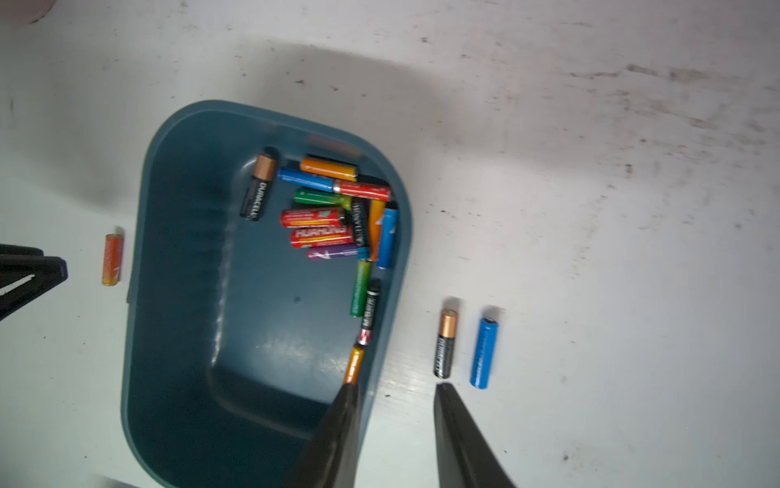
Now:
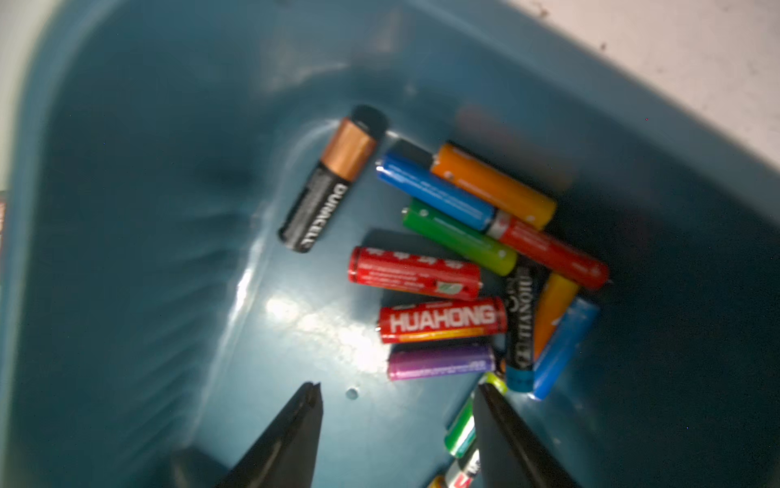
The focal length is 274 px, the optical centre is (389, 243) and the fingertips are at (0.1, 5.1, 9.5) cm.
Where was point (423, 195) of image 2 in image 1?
[301, 183]
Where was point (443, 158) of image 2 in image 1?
[303, 162]
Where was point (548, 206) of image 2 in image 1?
[353, 169]
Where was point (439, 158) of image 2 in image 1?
[301, 162]
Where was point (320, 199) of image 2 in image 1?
[254, 191]
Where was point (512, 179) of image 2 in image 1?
[335, 162]
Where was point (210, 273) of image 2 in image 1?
[212, 244]
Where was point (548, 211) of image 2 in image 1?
[354, 172]
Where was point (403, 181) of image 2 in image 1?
[290, 180]
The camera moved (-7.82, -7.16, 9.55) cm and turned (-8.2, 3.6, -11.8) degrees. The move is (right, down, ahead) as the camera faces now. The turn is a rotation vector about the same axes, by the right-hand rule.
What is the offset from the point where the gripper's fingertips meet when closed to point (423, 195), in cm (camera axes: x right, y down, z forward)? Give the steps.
Same point in image 1: (301, 183)
Lens distortion: small
Without the rotation = (301, 183) rotated by (8.2, -3.6, 11.8) degrees = (296, 119)
Shift in x = 296 − 423 = -127 px
Pixels from centre = 296 − 389 = -93 px
Depth = (focal length × move right − pixels from centre × move ahead) ÷ shift = (274 × (-7.82) − (-93) × 9.55) ÷ (-127) = (-2142.68 − (-888.15)) ÷ (-127) = -1254.53 ÷ (-127) = 9.9 cm
Right of the camera = (x − centre x) × depth ÷ focal length = (423 − 389) × 9.9 ÷ 274 = 1.2 cm
Down from the camera = (y − centre y) × depth ÷ focal length = (195 − 243) × 9.9 ÷ 274 = -1.7 cm
From the fingertips = (right, down, depth) − fingertips = (1.2, -1.7, 9.9) − (0.1, 5.1, 9.5) = (1.1, -6.8, 0.4) cm
Would the fingertips close on that exact spot? no
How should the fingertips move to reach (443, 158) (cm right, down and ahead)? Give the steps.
Same point in image 1: (303, 162)
Lens distortion: small
Without the rotation = (303, 162) rotated by (8.2, -3.6, 11.8) degrees = (302, 96)
Shift in x = 302 − 443 = -141 px
Pixels from centre = 302 − 389 = -87 px
Depth = (focal length × move right − pixels from centre × move ahead) ÷ shift = (274 × (-7.82) − (-87) × 9.55) ÷ (-141) = (-2142.68 − (-830.85)) ÷ (-141) = -1311.83 ÷ (-141) = 9.3 cm
Right of the camera ≈ 1.8 cm
Down from the camera ≈ -2.7 cm
From the fingertips = (right, down, depth) − fingertips = (1.8, -2.7, 9.3) − (0.1, 5.1, 9.5) = (1.7, -7.8, -0.2) cm
Would the fingertips close on that exact spot? no
